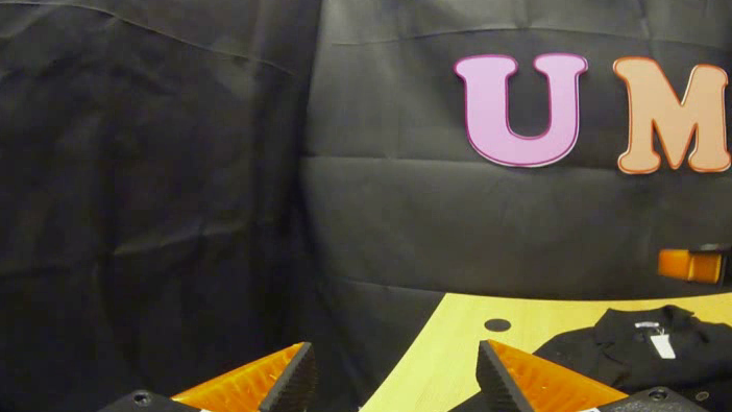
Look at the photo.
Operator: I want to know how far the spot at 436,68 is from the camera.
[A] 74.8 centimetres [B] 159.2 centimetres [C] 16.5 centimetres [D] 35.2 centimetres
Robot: A
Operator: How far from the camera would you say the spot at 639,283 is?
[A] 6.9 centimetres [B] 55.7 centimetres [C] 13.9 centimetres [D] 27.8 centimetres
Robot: B
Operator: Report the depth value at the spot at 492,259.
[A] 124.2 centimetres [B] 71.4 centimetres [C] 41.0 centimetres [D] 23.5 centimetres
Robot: B
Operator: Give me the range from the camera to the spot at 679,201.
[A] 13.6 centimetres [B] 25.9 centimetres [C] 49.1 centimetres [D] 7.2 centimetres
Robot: C
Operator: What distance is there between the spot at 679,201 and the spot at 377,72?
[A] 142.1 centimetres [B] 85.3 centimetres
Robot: B
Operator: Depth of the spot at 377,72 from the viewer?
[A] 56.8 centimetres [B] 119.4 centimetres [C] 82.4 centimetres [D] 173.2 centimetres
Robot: C
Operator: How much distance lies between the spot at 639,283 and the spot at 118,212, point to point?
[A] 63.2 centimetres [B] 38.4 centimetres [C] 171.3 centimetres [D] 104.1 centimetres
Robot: D
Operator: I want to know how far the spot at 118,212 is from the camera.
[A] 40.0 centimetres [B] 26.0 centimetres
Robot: A
